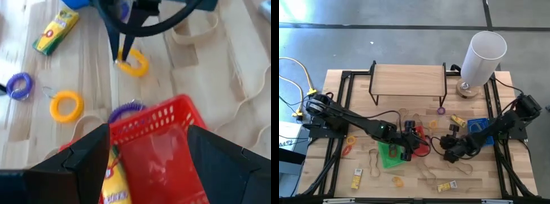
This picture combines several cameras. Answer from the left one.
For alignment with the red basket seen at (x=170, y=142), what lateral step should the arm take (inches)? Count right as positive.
1.5
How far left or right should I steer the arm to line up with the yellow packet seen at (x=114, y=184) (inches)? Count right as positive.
-1.1
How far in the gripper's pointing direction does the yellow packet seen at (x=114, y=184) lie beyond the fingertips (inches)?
2.2
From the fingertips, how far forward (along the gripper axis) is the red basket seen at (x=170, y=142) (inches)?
4.0
